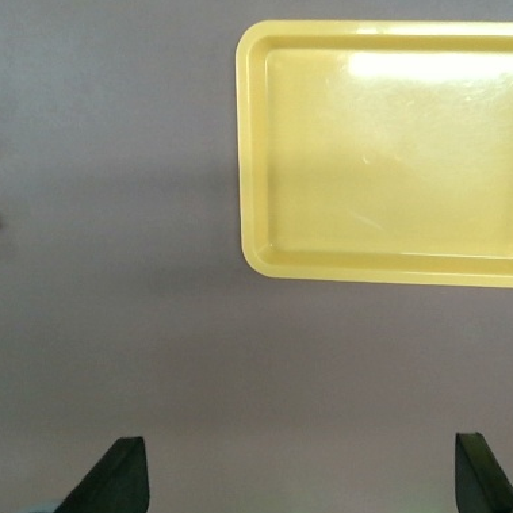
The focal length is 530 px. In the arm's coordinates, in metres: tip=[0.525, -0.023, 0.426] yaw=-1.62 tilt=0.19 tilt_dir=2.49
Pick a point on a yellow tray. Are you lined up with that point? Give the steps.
Yellow tray: at (251, 156)
Spot straight below the gripper: (364, 204)
Offset right in the image ≈ -0.117 m
Offset up in the image ≈ 0.054 m
Image right, in the arm's axes = (cos(yaw), sin(yaw)) = (cos(-1.62), sin(-1.62)) = (-0.049, -0.999)
Image up, in the arm's axes = (-sin(yaw), cos(yaw)) = (0.999, -0.049)
Move = offset right · image right + offset up · image up = -0.117 · (-0.049, -0.999) + 0.054 · (0.999, -0.049) = (0.060, 0.114) m
New position = tip + move = (0.525, -0.023) + (0.060, 0.114) = (0.585, 0.091) m
Distance to move = √(0.060² + 0.114²) = 0.129 m
Lined up (within 0.02 m)? 0.129 ≥ 0.02, so no
